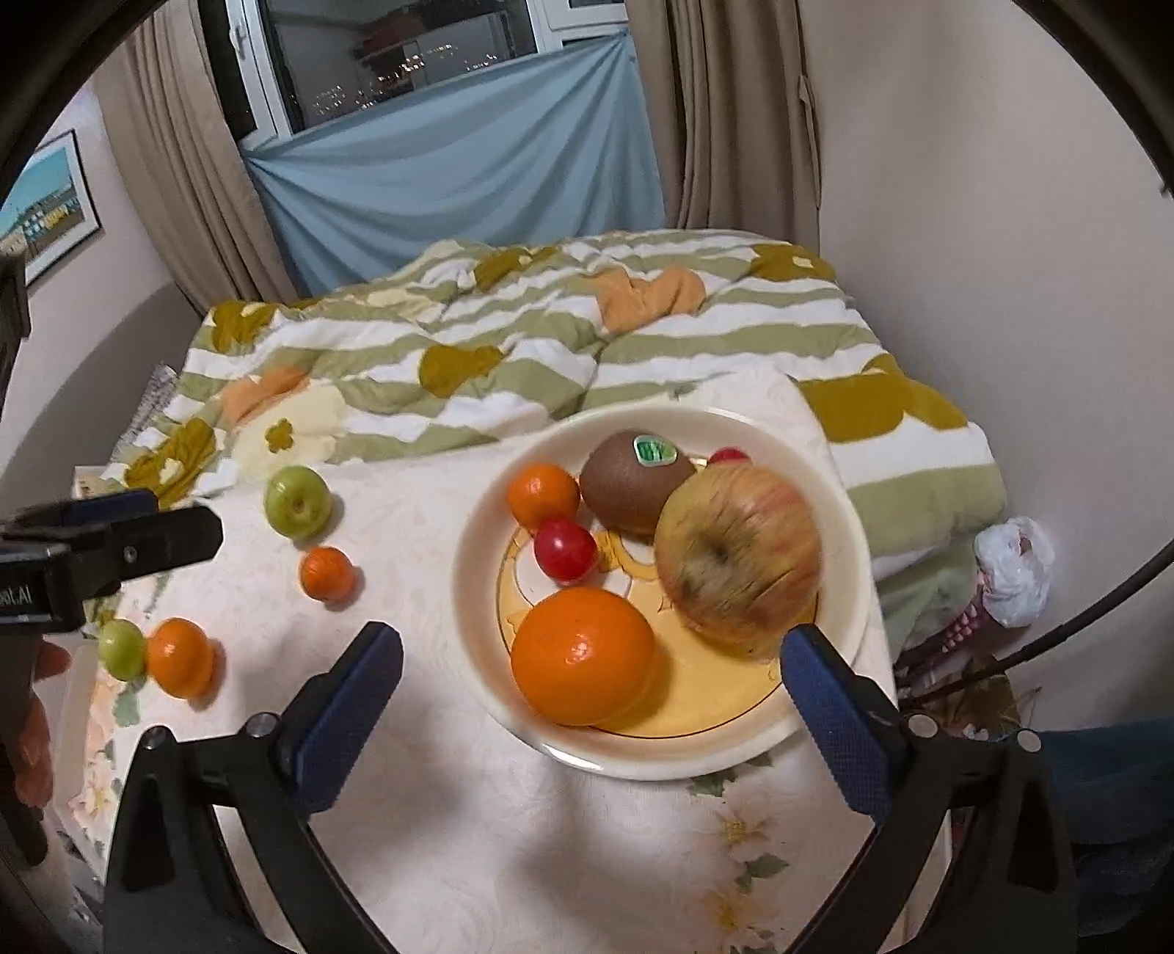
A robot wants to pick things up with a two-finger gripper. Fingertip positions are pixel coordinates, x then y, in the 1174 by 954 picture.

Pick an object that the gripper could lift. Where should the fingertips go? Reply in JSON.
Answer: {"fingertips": [[271, 547], [338, 477]]}

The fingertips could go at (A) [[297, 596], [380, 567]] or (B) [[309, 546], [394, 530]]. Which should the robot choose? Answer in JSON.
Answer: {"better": "A", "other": "misses"}

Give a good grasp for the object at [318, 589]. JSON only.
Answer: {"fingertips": [[310, 619], [363, 551]]}

